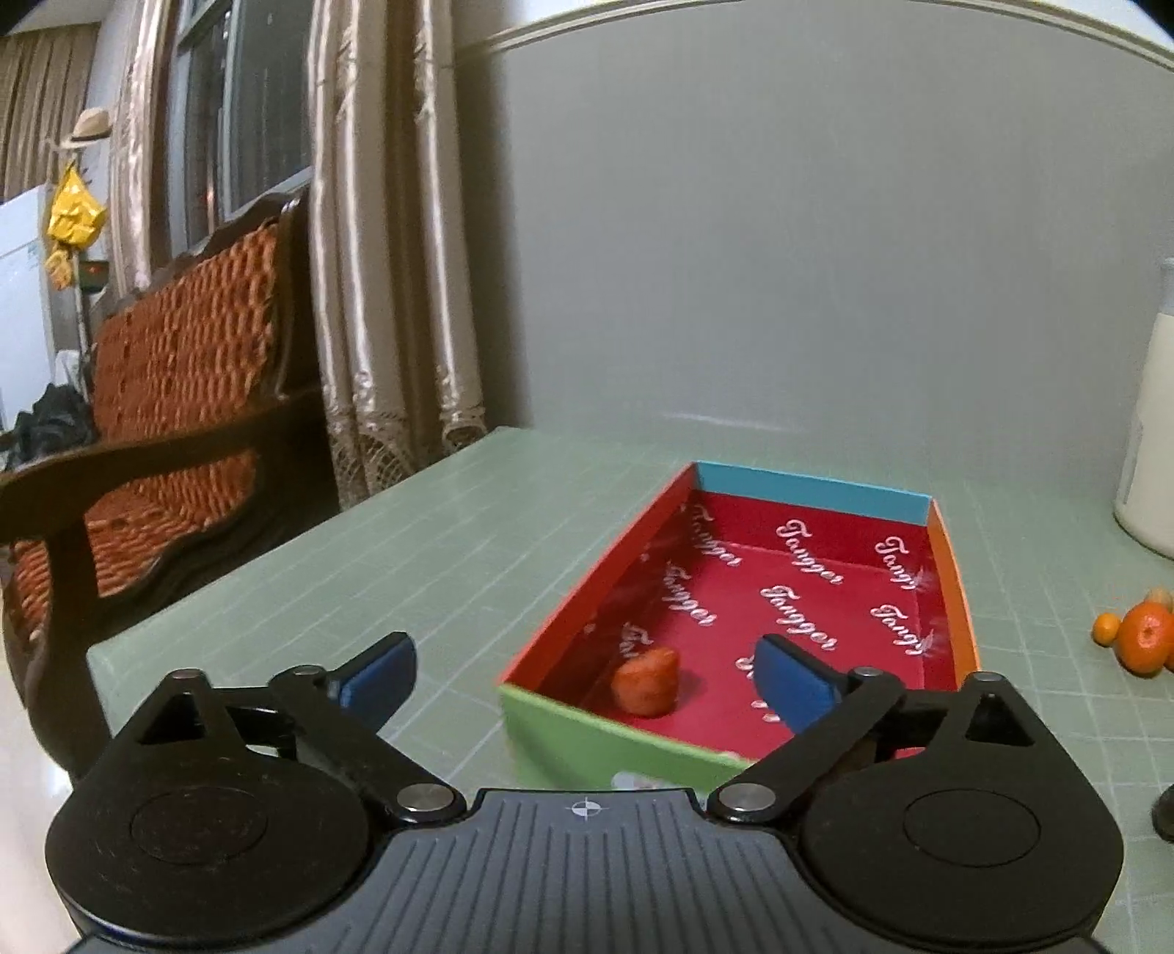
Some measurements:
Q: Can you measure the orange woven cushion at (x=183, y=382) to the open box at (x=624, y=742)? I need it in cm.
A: around 114.4 centimetres
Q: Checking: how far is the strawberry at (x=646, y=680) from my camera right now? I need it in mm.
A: around 231 millimetres
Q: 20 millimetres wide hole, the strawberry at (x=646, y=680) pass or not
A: no
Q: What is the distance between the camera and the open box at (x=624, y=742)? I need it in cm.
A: around 15.9 centimetres
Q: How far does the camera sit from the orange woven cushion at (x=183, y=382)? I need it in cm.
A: around 87.8 centimetres
